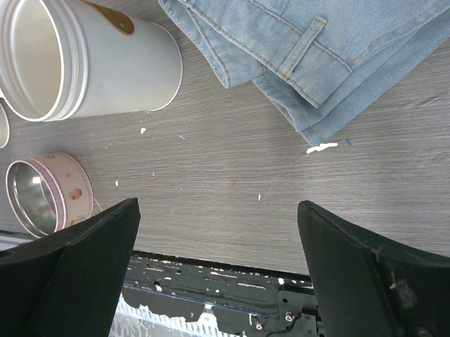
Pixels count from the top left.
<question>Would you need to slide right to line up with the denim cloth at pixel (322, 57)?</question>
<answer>yes</answer>
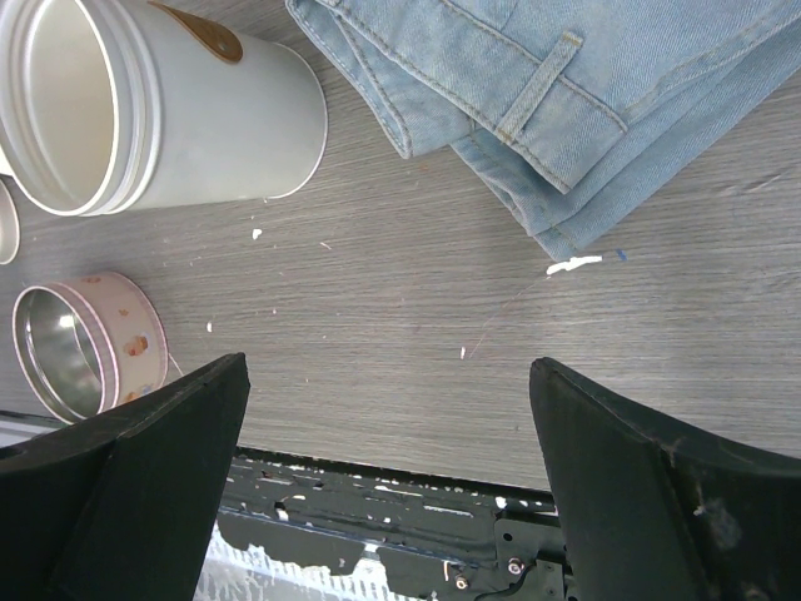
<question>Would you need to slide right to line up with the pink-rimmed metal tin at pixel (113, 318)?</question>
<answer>no</answer>
